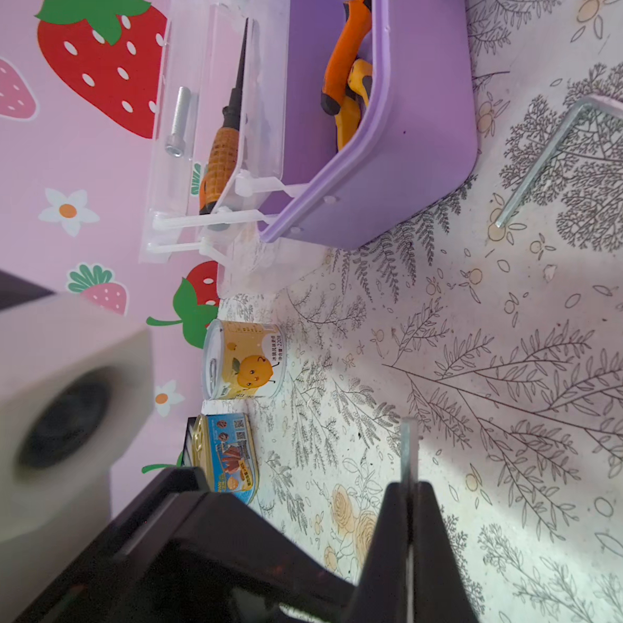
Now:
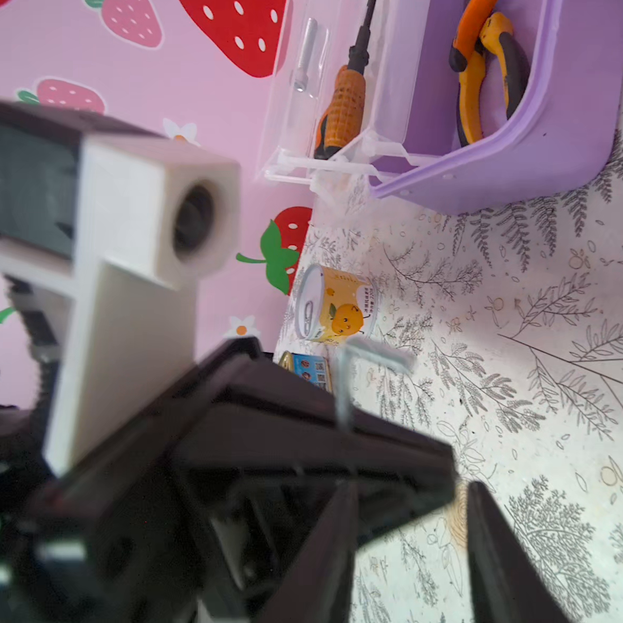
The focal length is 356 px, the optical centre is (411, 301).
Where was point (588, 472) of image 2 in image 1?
[457, 482]
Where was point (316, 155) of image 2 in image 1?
[201, 213]
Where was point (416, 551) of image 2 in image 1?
hidden
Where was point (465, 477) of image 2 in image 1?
[369, 510]
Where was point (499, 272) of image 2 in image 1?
[378, 305]
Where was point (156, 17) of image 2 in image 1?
[27, 88]
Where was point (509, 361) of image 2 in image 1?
[392, 388]
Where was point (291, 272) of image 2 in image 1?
[212, 329]
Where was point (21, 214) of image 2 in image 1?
out of view
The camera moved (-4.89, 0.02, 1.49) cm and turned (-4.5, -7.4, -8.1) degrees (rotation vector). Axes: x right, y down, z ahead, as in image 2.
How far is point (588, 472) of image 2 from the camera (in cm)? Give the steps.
Same point in image 1: (457, 482)
Lens distortion: small, but non-square pixels can throw off triangulation
Depth ≈ 17.1 cm
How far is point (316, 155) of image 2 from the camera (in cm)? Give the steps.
Same point in image 1: (201, 213)
Lens distortion: small, but non-square pixels can throw off triangulation
Depth ≈ 29.3 cm
